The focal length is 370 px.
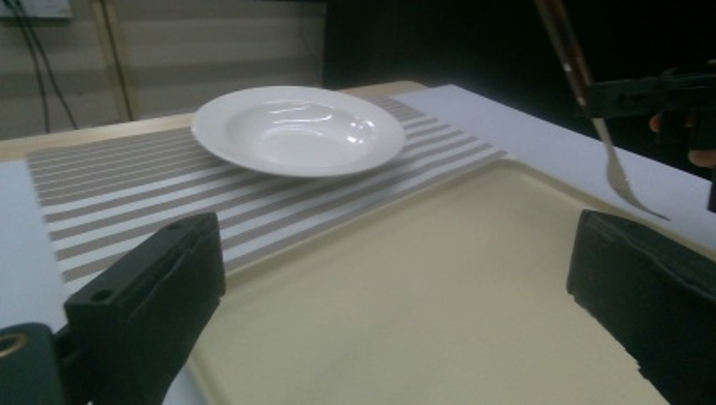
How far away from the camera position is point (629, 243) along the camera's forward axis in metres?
0.073

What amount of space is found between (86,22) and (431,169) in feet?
4.304

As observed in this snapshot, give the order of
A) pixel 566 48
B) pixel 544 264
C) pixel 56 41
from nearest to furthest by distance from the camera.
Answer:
pixel 566 48 < pixel 544 264 < pixel 56 41

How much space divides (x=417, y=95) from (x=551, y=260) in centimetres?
38.5

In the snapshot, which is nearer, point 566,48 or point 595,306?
point 595,306

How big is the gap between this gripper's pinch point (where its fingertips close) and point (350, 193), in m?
0.228

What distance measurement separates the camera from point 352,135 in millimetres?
419

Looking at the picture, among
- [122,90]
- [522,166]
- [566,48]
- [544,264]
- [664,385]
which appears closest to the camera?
[664,385]

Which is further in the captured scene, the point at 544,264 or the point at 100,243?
the point at 544,264

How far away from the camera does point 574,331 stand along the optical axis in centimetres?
23.7

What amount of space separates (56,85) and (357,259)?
138.1 centimetres

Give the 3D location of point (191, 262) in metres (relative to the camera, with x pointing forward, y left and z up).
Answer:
(0.076, 0.035, -0.012)

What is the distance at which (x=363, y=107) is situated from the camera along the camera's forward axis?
17.28 inches

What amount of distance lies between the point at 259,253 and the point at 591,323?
234mm

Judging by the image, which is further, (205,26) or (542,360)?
(205,26)

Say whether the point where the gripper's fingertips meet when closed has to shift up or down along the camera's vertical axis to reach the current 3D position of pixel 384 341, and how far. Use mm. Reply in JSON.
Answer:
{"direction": "down", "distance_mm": 74}

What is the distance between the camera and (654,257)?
0.222ft

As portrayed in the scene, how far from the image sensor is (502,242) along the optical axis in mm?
306

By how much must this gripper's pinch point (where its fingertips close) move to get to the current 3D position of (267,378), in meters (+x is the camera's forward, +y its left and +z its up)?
(0.074, 0.056, -0.083)

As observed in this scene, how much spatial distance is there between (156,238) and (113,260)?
20.7 centimetres

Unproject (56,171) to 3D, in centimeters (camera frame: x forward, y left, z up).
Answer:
(31.4, 26.1, 2.7)

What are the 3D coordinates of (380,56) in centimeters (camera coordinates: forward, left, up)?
(134.2, -8.3, 53.7)

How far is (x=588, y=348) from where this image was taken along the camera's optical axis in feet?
0.748

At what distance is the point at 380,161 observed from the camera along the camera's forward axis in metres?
0.333

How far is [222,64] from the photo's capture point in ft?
4.908

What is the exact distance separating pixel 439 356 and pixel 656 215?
0.317m

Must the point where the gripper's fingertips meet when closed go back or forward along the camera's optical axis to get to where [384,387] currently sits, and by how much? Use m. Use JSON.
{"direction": "forward", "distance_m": 0.078}
